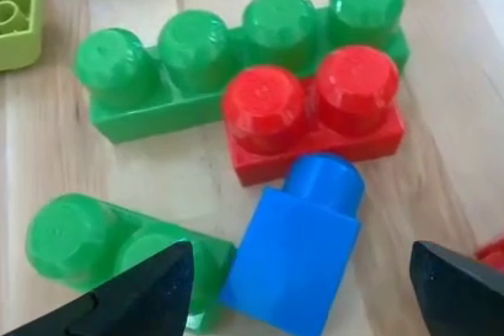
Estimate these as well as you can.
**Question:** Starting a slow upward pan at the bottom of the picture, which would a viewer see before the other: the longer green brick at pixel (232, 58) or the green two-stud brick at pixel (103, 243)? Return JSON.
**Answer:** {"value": "the green two-stud brick"}

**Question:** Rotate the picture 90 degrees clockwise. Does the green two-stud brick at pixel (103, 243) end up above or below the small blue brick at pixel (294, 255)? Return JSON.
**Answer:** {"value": "above"}

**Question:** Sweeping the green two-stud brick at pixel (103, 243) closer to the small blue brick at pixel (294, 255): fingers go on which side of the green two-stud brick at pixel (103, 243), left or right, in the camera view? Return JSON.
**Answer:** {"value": "left"}

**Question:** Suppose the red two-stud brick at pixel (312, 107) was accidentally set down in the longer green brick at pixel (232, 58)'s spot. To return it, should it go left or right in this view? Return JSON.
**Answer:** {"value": "right"}

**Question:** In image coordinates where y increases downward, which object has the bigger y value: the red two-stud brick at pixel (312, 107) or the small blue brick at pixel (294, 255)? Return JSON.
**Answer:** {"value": "the small blue brick"}

